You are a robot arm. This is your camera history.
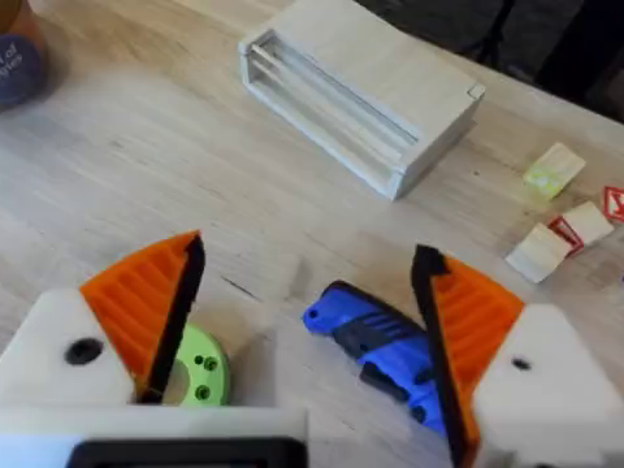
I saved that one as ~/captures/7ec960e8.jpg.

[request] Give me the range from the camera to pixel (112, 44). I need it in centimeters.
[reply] 46.9 centimeters
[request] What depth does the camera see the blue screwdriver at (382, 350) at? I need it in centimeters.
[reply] 31.7 centimeters
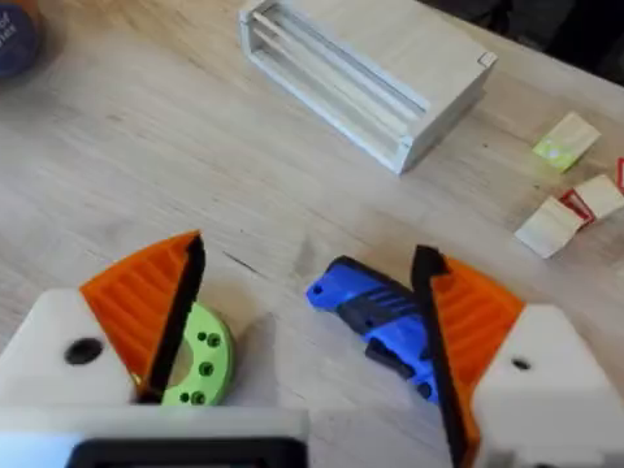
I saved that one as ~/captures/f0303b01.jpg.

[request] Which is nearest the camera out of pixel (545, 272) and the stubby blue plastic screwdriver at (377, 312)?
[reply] the stubby blue plastic screwdriver at (377, 312)
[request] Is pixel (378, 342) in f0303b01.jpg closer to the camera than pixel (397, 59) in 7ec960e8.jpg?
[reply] yes
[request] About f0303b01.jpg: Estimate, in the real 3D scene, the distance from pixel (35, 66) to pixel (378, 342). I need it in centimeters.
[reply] 38.8 centimeters
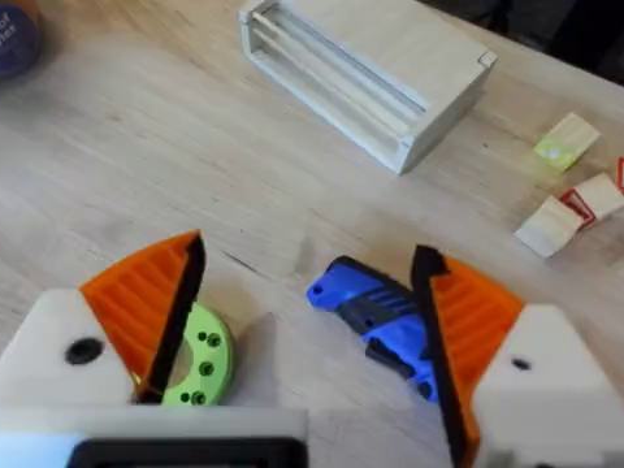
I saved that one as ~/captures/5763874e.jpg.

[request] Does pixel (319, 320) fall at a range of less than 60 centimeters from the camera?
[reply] yes
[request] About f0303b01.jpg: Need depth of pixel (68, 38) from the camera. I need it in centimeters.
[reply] 43.9 centimeters
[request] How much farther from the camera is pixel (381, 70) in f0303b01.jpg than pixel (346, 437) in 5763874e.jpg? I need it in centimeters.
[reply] 5.0 centimeters
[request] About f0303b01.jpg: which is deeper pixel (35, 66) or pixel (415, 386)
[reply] pixel (35, 66)
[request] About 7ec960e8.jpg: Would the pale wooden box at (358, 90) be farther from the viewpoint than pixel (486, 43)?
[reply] no
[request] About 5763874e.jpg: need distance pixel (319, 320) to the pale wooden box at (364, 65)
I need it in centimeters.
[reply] 20.1 centimeters
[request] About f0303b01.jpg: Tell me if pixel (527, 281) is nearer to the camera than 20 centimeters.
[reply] no
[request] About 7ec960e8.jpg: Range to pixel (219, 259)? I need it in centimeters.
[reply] 37.7 centimeters
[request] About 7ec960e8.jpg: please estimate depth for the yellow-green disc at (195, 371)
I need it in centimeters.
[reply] 32.2 centimeters
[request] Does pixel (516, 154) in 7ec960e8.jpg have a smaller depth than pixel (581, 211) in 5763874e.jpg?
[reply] no
